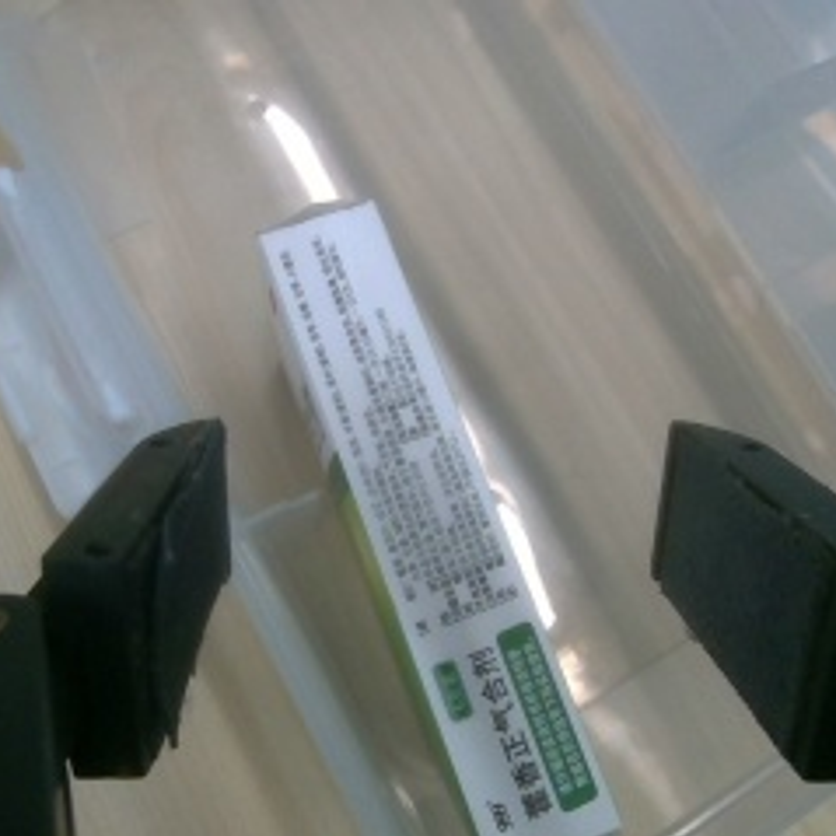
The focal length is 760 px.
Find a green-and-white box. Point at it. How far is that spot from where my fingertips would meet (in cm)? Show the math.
Where the fingertips would meet: at (433, 463), depth ≈ 11.2 cm
Green-and-white box: at (421, 508), depth ≈ 15.4 cm
Forward = object depth - fingertip depth = 15.4 - 11.2 = 4.2 cm
Right of the fingertips ≈ 0.1 cm
Down from the fingertips ≈ 1.2 cm
Total distance = √(forward² + right² + down²) = √(4.2² + 0.1² + 1.2²) = 4.4 cm
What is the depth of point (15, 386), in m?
0.192
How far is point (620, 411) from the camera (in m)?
0.266
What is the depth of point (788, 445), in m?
0.269
